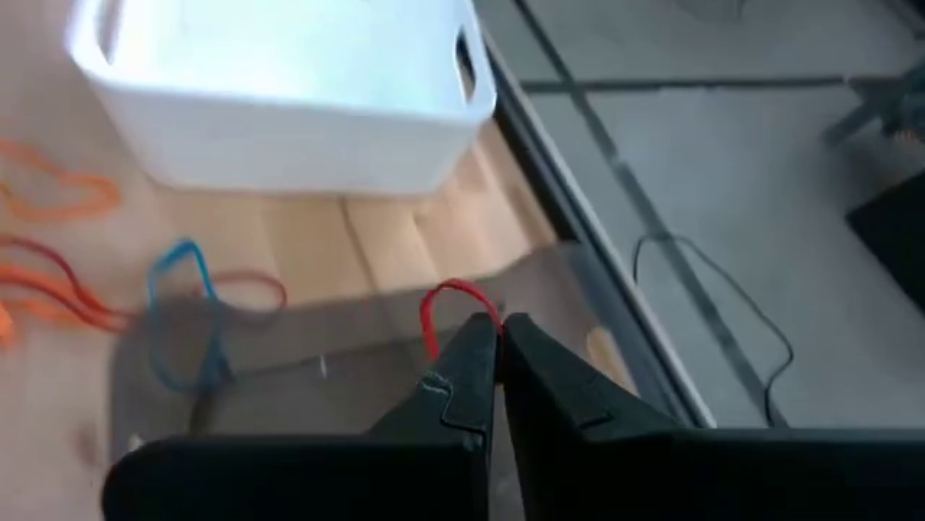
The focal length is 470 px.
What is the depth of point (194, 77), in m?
0.30
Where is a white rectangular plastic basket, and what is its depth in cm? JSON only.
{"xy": [268, 94], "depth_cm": 21.0}
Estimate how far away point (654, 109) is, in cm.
201.6
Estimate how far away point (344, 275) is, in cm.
26.9
